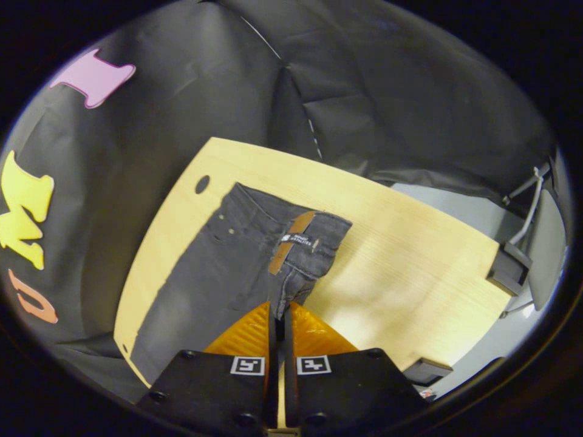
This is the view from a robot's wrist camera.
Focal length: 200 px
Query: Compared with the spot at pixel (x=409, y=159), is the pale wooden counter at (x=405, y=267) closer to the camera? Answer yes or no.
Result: yes
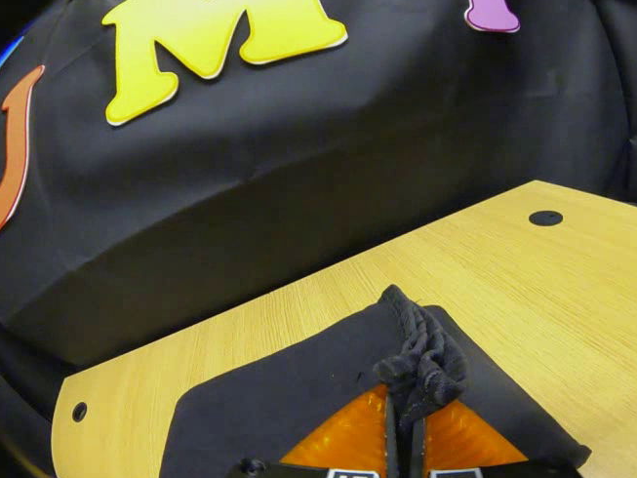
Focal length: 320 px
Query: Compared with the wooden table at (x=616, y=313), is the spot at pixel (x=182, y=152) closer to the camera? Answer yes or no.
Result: no
